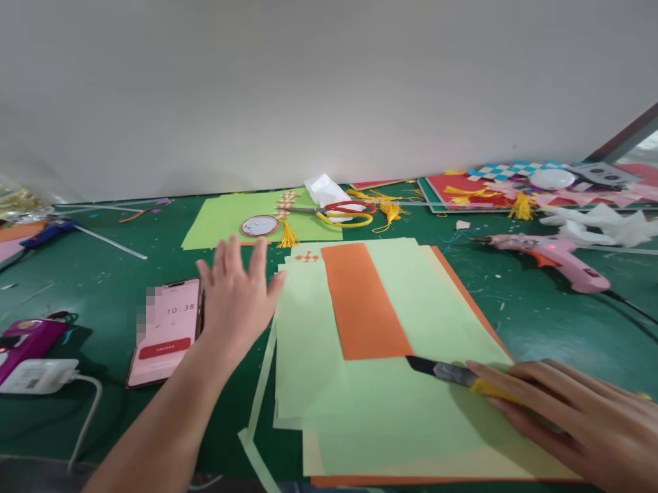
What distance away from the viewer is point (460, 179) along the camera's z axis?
0.486 m

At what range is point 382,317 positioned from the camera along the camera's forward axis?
27.2 centimetres

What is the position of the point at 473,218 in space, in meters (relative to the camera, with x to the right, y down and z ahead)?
(0.251, -0.067, 0.412)

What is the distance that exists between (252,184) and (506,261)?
0.538 m

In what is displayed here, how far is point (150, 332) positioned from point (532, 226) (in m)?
0.613

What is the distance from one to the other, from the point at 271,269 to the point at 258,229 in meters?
0.122

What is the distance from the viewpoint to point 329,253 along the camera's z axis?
35.3cm

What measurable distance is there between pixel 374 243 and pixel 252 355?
0.905 ft

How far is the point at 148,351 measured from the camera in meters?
0.230

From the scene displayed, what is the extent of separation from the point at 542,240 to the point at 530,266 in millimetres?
51

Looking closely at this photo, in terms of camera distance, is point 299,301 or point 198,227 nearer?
point 299,301

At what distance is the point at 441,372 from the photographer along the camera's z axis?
0.229 metres

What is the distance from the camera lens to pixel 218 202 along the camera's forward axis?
481 millimetres

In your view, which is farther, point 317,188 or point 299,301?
point 317,188

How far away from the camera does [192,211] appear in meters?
0.455

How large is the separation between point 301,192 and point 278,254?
0.796ft

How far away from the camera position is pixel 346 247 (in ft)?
1.196

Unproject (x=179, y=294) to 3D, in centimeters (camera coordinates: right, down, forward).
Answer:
(-22.2, 9.4, 28.8)

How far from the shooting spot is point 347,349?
0.803ft

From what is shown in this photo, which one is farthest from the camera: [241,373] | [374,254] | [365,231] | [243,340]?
[365,231]

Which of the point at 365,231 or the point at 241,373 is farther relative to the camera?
the point at 365,231

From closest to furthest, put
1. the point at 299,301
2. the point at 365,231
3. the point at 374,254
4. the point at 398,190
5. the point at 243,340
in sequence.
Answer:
the point at 243,340 < the point at 299,301 < the point at 374,254 < the point at 365,231 < the point at 398,190

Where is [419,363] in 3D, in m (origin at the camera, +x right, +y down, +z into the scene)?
(0.092, 0.162, 0.237)
